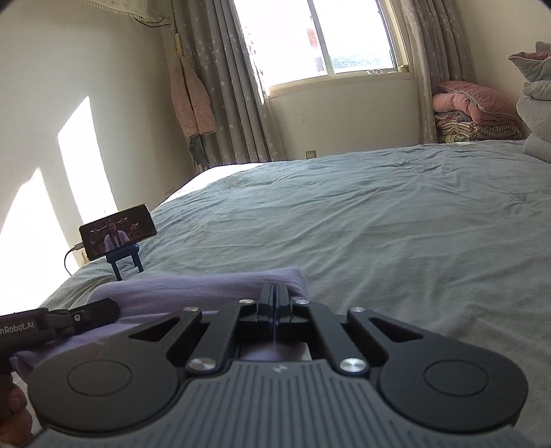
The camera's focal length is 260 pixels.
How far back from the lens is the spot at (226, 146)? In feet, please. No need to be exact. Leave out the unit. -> 7
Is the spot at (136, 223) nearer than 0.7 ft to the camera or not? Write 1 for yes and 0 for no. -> 0
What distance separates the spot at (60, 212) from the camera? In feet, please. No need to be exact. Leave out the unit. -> 3
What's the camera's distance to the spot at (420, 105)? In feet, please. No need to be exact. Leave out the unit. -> 6
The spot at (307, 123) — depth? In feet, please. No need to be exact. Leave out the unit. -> 7
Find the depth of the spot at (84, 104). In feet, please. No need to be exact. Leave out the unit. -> 3
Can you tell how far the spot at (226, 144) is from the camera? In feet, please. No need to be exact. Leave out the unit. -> 7
